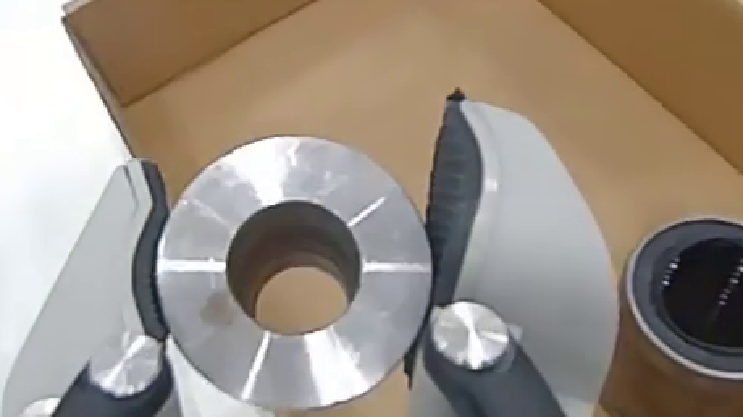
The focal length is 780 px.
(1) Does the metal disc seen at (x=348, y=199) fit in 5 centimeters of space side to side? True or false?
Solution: True.
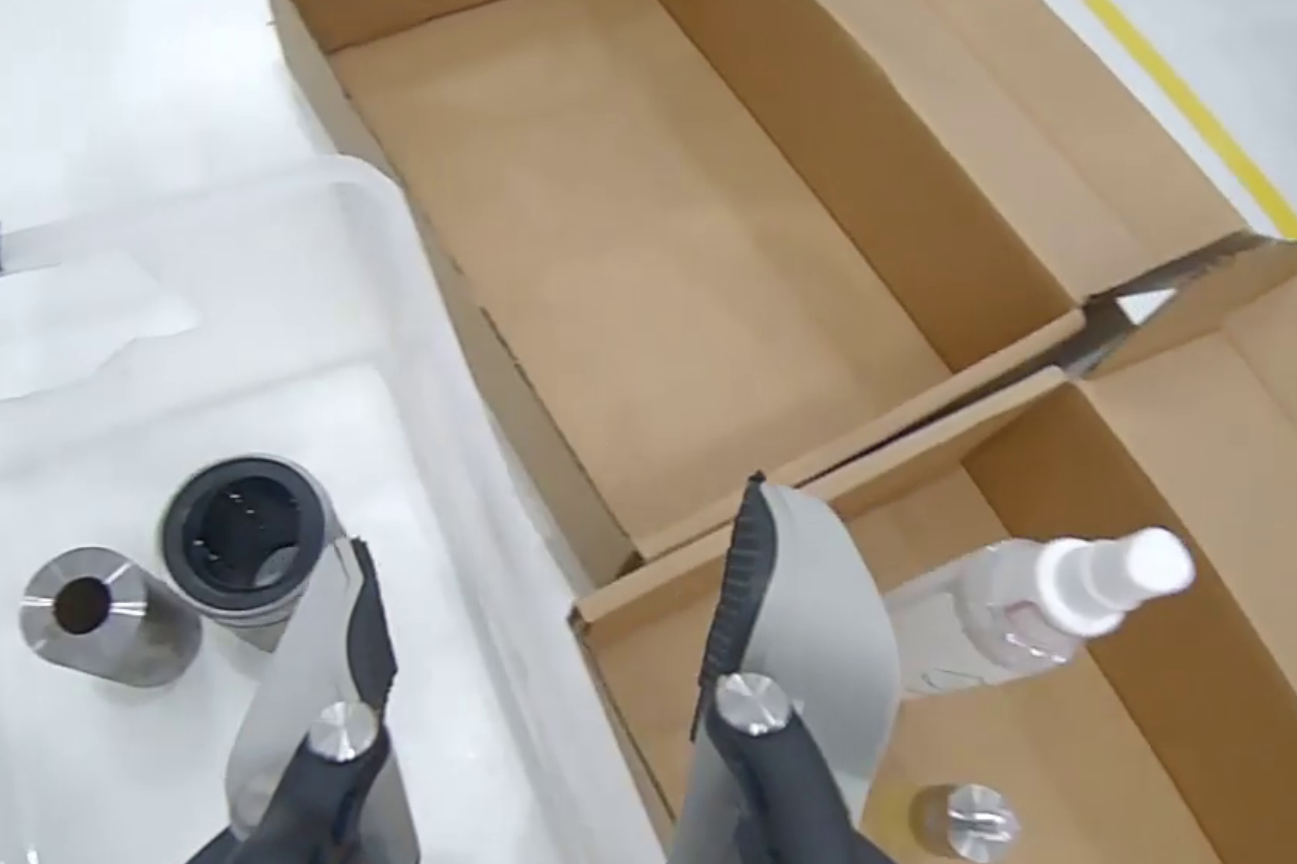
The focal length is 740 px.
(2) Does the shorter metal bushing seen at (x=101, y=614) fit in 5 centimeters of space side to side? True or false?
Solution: True.
